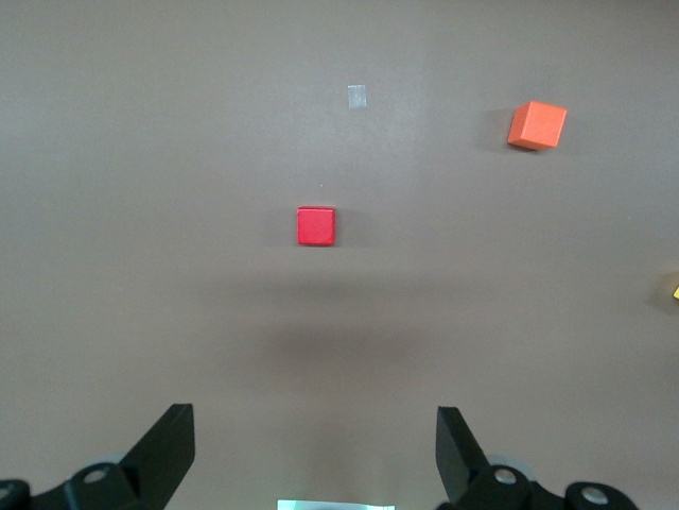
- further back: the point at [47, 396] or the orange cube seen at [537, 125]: The point at [47, 396].
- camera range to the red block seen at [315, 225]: 55 centimetres.
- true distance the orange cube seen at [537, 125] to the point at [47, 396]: 83 centimetres.
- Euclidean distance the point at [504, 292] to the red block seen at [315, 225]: 30 centimetres.
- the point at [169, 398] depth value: 65 centimetres.
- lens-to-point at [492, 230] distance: 60 centimetres.
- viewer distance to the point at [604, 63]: 56 centimetres.
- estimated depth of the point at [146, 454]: 12 centimetres.
